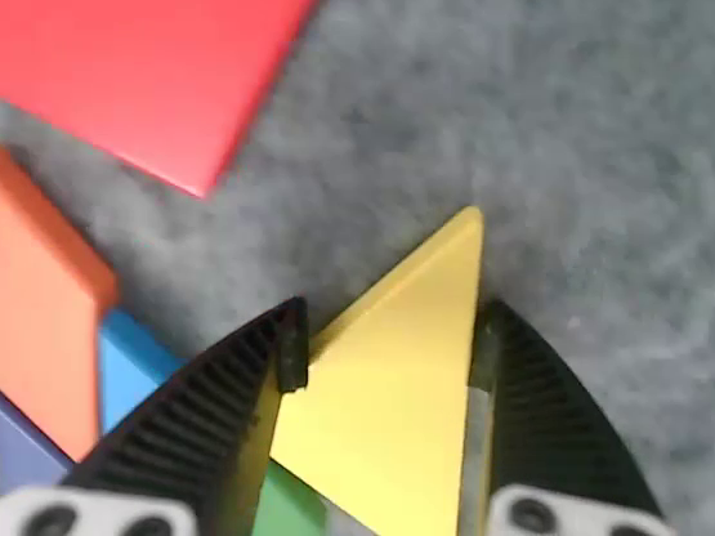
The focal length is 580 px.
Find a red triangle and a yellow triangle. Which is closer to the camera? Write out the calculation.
Red triangle: at (141, 32), depth ≈ 9.1 cm
Yellow triangle: at (372, 433), depth ≈ 12.3 cm
Comparison: 9.1 < 12.3
Closer to the camera: red triangle
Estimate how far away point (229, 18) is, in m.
0.090
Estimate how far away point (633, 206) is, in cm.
10.8
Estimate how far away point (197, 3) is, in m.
0.089
